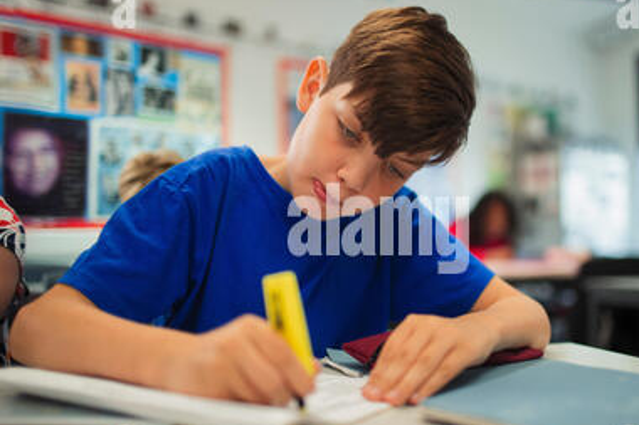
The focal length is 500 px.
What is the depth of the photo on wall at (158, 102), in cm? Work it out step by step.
Opposite edges: (140, 98), (176, 98)
Real span ≈ 11.7 cm
Span in the image = 176 - 140 = 36 px
Depth = focal length × real span / span in the image = 500 × 11.7 / 36 = 162.5 cm
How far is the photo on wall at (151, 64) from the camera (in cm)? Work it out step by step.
Opposite edges: (152, 46), (152, 78)
Real span ≈ 11.7 cm
Span in the image = 78 - 46 = 32 px
Depth = focal length × real span / span in the image = 500 × 11.7 / 32 = 182.8 cm
